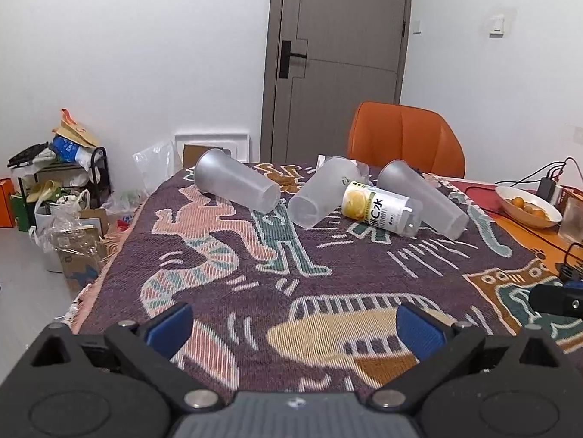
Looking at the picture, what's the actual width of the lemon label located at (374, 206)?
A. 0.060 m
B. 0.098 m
A
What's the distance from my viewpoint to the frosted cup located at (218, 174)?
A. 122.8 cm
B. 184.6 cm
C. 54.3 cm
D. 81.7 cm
C
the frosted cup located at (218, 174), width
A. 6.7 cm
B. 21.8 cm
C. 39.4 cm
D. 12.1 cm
A
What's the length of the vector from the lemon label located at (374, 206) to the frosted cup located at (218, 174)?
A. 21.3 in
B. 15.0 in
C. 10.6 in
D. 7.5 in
C
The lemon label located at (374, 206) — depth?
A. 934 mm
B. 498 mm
B
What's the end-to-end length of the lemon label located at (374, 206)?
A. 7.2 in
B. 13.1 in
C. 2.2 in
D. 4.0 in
D
